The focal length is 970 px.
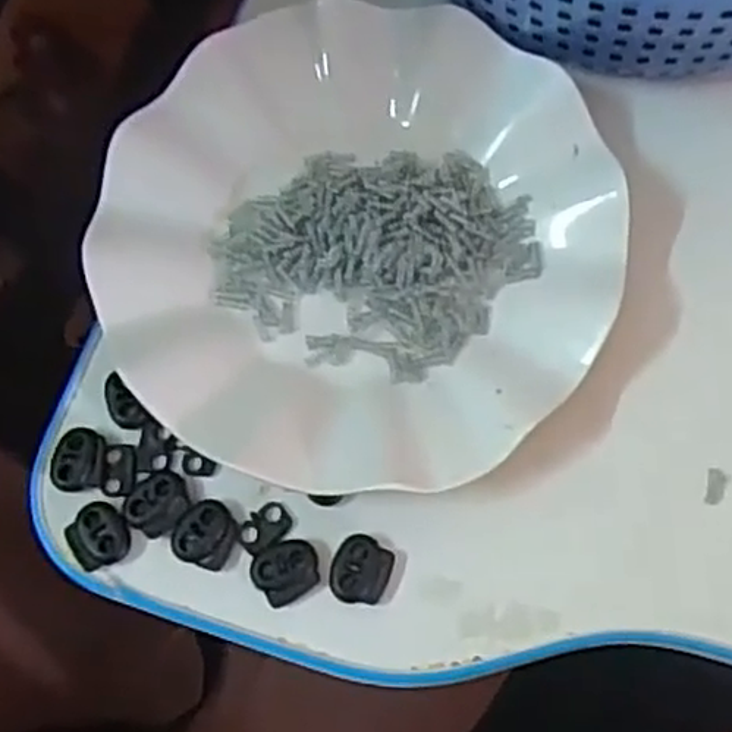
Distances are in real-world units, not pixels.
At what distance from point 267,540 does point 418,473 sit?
5.8 cm

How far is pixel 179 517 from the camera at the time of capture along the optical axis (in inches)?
12.91

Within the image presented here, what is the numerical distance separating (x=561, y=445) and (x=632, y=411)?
1.10 inches

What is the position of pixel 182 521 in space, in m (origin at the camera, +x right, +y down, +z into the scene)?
(-0.060, 0.051, 0.327)

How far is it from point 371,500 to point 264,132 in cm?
14.5

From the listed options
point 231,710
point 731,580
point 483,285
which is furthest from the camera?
point 231,710

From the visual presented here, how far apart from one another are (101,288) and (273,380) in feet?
0.220

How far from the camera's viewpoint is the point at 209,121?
0.363 m

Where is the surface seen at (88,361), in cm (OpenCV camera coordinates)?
(-9.9, -0.2, 35.4)

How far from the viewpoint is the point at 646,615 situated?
1.015ft

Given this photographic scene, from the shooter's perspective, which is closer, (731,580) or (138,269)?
(731,580)

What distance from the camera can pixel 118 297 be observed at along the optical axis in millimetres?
339

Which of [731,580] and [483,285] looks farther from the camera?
[483,285]

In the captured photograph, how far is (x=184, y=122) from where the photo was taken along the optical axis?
36.1 centimetres

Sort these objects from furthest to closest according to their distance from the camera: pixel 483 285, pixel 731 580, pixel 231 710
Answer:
pixel 231 710 → pixel 483 285 → pixel 731 580

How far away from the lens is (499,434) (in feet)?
1.008

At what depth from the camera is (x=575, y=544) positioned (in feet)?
1.043

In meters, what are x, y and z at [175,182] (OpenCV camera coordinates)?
(-0.070, -0.068, 0.358)

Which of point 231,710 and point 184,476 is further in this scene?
point 231,710

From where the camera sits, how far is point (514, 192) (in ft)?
1.145

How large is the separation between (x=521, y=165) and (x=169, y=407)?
15.2 cm

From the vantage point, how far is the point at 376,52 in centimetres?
36.6

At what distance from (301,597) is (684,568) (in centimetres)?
12.4
